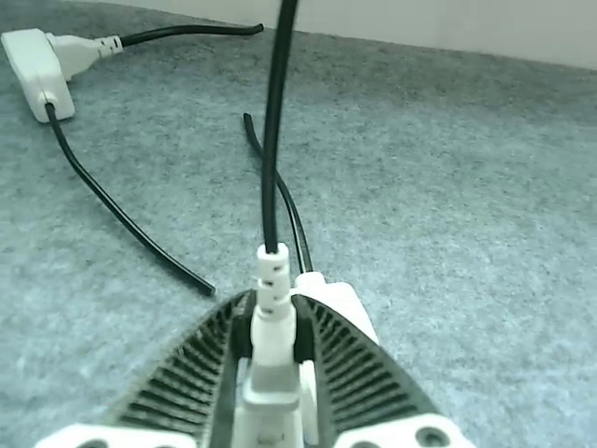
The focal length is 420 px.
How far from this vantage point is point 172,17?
1.077ft

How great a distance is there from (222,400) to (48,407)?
0.252 feet

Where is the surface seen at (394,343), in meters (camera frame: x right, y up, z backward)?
(0.033, -0.046, -0.164)

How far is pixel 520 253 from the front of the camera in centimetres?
21.1

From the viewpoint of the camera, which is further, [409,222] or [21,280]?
[409,222]

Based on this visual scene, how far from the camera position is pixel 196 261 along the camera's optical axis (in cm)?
17.3

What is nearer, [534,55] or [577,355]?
[577,355]

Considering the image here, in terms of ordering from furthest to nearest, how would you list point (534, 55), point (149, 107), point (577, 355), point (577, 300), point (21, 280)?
point (534, 55), point (149, 107), point (577, 300), point (577, 355), point (21, 280)

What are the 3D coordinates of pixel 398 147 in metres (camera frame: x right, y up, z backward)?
(0.055, 0.048, -0.259)

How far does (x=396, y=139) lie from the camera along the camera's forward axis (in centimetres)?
26.4

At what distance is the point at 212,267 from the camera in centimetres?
17.3

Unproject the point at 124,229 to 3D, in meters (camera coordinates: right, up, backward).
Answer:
(-0.078, -0.002, -0.179)

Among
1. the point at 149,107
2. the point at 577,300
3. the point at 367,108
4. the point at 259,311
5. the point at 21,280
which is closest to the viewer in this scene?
the point at 259,311

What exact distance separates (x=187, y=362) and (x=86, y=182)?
4.86 inches

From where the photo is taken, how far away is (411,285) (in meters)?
0.185

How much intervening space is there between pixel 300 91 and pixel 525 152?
15.5 cm

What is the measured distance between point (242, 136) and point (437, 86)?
17.2 cm

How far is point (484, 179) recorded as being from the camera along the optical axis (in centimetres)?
25.1

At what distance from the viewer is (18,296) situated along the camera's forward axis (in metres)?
0.150

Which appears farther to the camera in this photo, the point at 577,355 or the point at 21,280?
the point at 577,355

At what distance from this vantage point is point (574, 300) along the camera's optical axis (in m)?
0.196

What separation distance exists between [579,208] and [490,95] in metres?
0.125

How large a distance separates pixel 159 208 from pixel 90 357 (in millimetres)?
72
